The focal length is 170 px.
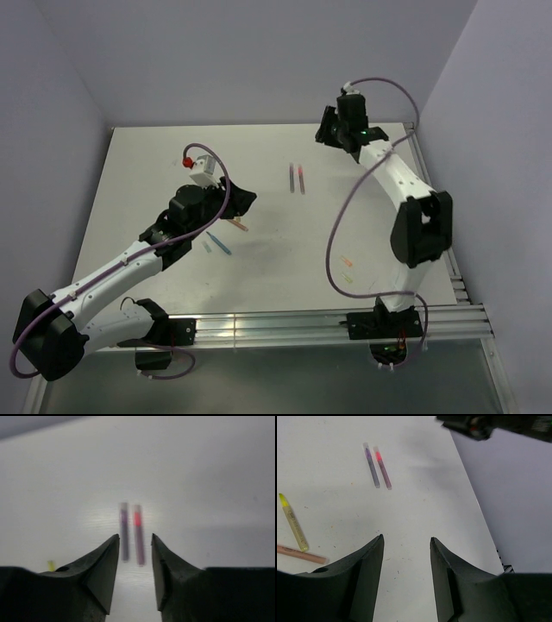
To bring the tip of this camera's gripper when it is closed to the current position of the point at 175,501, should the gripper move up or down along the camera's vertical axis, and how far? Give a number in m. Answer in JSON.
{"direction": "up", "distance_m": 0.049}

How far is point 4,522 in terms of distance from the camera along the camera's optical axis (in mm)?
469

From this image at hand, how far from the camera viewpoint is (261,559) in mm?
275

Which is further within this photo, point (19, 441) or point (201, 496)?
point (19, 441)

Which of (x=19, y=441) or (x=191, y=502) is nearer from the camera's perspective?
(x=191, y=502)

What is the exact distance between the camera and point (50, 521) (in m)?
0.415

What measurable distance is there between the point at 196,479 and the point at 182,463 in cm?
4.1

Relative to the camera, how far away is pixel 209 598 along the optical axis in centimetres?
3.3

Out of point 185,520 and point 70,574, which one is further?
point 185,520

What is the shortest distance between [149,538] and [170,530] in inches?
1.69

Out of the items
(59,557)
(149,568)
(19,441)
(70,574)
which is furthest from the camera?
(19,441)

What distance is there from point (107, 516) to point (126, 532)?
0.055 meters

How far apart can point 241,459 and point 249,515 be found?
9.8 centimetres

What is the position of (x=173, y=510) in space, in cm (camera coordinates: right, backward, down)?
(6.2, -32.1, -1.4)

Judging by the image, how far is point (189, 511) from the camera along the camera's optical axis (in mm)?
312

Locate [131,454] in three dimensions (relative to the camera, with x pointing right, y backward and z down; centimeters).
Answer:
(-2.0, -35.0, -13.1)

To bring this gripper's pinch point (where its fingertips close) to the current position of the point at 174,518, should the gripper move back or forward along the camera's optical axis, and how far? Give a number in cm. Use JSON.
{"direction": "forward", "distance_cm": 17.1}

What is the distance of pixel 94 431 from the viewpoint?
37.9cm

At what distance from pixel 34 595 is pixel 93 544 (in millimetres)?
348

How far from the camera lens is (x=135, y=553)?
1.128ft

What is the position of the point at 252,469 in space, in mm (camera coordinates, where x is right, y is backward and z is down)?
(187, -281, -82)

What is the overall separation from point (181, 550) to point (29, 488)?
41.4 cm

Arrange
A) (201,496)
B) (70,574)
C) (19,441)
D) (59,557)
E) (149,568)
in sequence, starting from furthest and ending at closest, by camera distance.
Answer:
1. (19,441)
2. (59,557)
3. (149,568)
4. (201,496)
5. (70,574)

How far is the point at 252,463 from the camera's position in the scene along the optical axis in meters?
0.281

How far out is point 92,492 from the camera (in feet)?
1.241

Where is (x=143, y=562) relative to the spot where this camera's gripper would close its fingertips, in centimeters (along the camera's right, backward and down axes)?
(1.0, -19.0, 7.0)

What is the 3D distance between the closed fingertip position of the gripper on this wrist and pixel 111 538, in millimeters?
25
